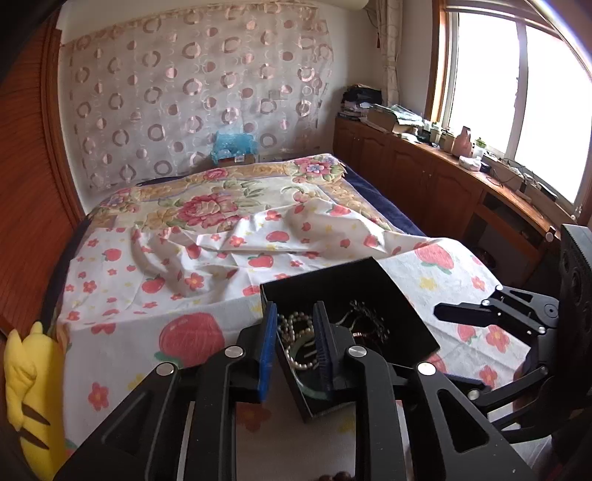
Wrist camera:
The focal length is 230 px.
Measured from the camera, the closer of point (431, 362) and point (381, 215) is point (431, 362).
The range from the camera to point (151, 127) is 51.8 inches.
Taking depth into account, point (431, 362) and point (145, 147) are 80.3 inches apart.
